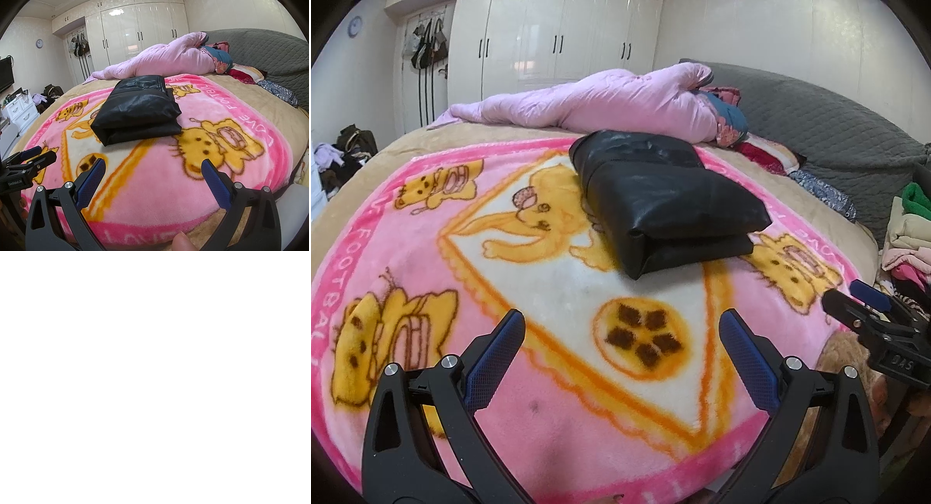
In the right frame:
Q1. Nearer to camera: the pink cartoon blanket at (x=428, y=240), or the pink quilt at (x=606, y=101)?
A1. the pink cartoon blanket

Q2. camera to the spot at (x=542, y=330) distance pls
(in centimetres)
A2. 20.1 cm

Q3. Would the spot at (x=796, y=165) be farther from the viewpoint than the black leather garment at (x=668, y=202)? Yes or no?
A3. yes

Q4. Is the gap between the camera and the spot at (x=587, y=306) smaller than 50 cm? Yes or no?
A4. yes

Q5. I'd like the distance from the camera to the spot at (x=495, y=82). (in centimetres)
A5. 181.4 cm

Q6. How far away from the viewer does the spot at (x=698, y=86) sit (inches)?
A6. 40.4 in

